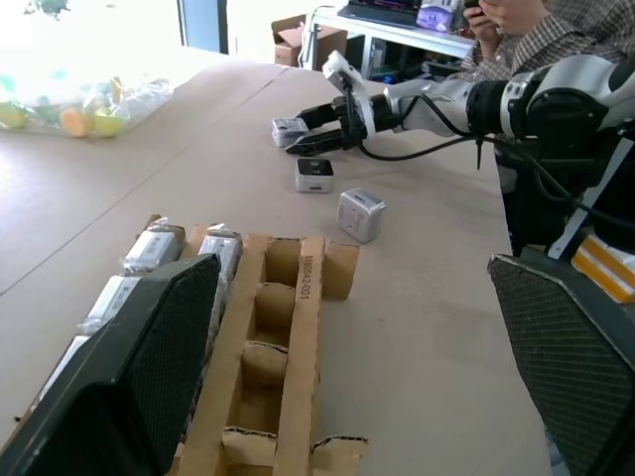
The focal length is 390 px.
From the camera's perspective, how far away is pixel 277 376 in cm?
21.0

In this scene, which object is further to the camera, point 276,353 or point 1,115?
point 1,115

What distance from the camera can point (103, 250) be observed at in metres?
0.310

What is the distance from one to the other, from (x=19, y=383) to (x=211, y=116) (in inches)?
15.50

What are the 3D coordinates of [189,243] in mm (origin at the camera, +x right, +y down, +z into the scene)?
(-94, 3, 286)

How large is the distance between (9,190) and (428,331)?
0.387m

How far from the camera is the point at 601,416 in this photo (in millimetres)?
62

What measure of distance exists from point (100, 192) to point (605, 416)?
405 mm

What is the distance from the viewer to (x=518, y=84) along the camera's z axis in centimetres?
37.8

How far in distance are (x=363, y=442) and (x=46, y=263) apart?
263 mm

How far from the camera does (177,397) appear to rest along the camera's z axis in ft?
0.239

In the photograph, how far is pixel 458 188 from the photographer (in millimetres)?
442

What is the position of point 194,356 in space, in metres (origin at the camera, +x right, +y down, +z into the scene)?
(-0.026, 0.025, 0.083)

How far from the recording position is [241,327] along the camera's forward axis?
0.225 meters

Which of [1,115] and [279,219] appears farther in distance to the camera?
[1,115]

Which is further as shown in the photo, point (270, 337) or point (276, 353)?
point (270, 337)

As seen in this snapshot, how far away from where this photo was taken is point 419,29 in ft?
4.520

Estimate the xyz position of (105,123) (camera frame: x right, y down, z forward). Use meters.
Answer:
(-0.237, -0.131, 0.434)

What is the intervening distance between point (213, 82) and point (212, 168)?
265 mm

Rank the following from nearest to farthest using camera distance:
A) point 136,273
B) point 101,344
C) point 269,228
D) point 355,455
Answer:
1. point 101,344
2. point 355,455
3. point 136,273
4. point 269,228

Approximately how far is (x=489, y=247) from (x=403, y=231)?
8.1 centimetres

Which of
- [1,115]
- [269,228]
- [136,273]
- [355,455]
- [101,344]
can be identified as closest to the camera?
[101,344]

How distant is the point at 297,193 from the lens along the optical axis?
402mm
